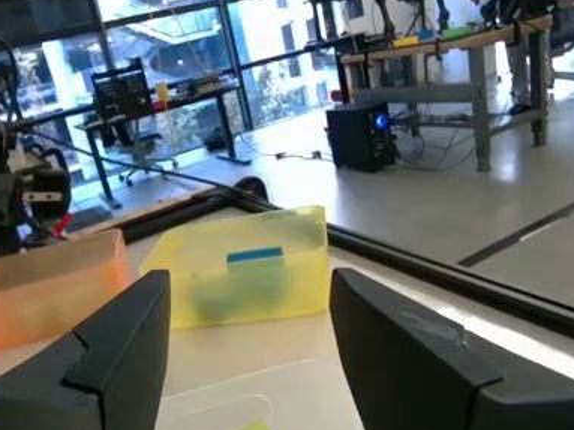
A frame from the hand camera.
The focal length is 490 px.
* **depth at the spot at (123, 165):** 4.8 m
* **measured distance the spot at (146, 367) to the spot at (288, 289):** 0.4 m
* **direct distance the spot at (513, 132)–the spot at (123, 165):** 3.5 m
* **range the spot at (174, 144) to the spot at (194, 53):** 1.0 m
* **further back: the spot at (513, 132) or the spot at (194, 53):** the spot at (194, 53)
